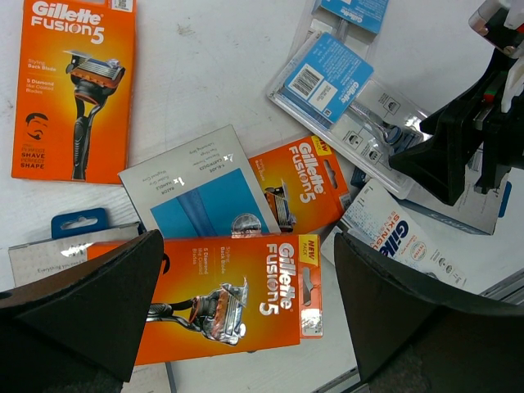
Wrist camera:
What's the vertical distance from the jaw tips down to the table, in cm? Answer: 21.1 centimeters
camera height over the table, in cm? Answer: 35.9 centimeters
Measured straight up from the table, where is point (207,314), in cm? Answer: 8.2 centimeters
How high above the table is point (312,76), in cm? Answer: 4.2 centimeters
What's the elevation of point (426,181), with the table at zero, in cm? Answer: 9.4 centimeters
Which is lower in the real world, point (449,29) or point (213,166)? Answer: Point (449,29)
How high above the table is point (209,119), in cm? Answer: 0.0 centimeters
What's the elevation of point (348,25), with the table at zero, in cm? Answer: 1.6 centimeters
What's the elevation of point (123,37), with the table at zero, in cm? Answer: 2.3 centimeters
